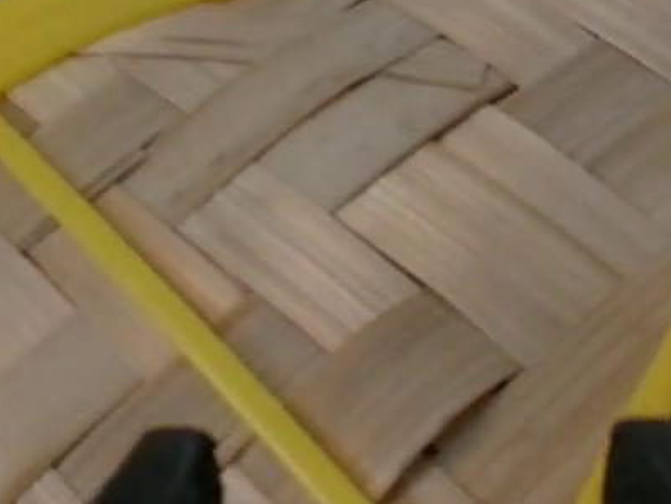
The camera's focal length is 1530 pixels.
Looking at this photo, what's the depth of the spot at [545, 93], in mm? 206 millimetres
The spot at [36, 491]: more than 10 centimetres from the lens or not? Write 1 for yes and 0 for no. 1
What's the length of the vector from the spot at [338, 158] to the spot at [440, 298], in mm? 27 millimetres
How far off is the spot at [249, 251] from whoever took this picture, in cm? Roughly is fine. 20 centimetres
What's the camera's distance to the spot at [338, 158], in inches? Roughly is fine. 8 inches
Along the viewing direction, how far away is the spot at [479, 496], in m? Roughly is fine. 0.18 metres
